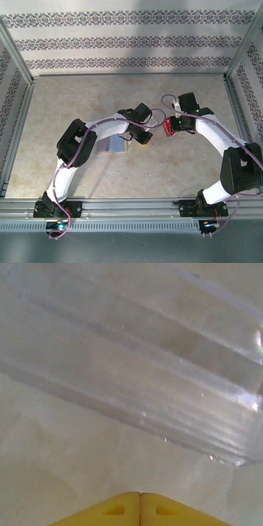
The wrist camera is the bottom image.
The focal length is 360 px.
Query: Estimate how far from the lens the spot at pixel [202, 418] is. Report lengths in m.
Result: Looks like 0.108 m.
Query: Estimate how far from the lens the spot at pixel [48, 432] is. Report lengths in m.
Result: Looks like 0.098 m.
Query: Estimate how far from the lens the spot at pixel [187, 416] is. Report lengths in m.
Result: Looks like 0.106 m.
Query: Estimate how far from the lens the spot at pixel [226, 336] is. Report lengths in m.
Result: Looks like 0.107 m.
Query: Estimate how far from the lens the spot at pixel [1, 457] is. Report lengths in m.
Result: Looks like 0.096 m.
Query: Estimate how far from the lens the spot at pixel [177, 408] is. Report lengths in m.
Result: Looks like 0.105 m.
